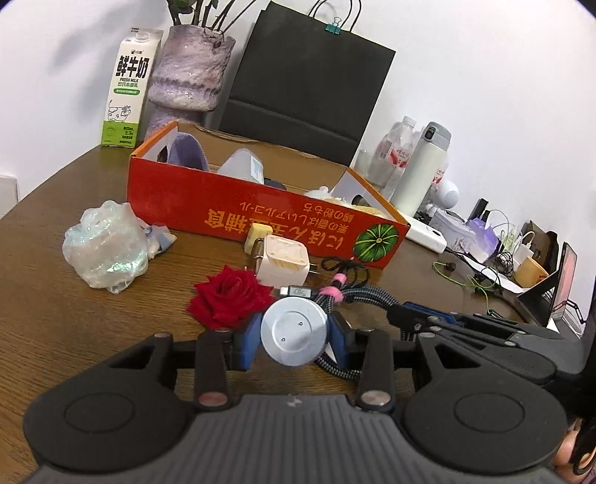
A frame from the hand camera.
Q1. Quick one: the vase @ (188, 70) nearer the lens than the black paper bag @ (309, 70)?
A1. Yes

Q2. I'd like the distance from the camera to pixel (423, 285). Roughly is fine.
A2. Relative to the camera, pixel (423, 285) sits at a depth of 37 centimetres.

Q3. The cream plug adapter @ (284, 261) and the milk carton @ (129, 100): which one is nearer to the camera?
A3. Comparing the cream plug adapter @ (284, 261) and the milk carton @ (129, 100), the smaller distance from the camera belongs to the cream plug adapter.

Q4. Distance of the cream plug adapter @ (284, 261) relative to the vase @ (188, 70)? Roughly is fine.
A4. The vase @ (188, 70) and the cream plug adapter @ (284, 261) are 36 centimetres apart.

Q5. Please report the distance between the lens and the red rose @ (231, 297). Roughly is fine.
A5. The distance between the lens and the red rose @ (231, 297) is 19 centimetres.

